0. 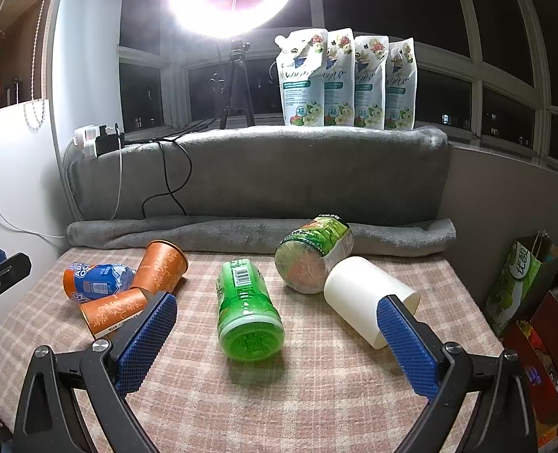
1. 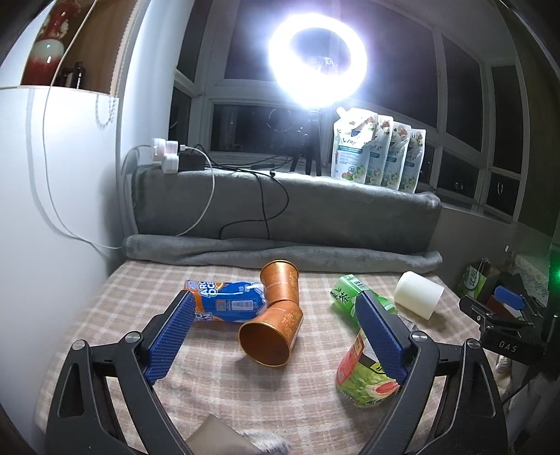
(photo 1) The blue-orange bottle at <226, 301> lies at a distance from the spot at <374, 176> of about 53 cm.
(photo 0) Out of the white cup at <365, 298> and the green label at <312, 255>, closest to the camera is the white cup.
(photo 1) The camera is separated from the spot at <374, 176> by 57 cm.
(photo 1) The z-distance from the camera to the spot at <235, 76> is 92 cm.
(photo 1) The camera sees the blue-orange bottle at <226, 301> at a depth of 28 cm.
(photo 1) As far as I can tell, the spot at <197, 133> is 101 cm from the camera.
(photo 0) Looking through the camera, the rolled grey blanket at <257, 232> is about 39 cm away.
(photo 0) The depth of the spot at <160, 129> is 96 cm.
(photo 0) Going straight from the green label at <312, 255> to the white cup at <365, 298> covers 8 cm.
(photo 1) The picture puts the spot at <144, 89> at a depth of 42 cm.
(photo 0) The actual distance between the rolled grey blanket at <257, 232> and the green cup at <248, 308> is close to 19 cm.
